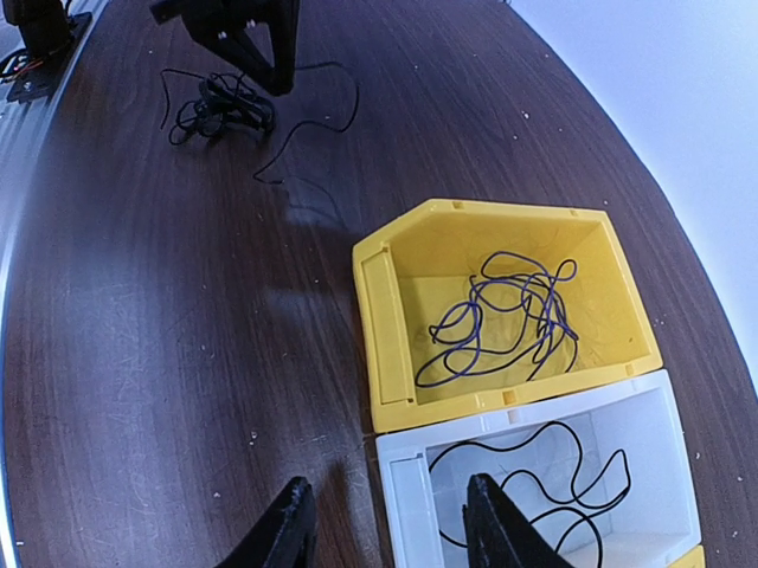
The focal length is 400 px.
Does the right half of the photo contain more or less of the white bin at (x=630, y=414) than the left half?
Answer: more
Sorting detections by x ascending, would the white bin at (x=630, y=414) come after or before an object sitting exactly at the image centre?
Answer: after
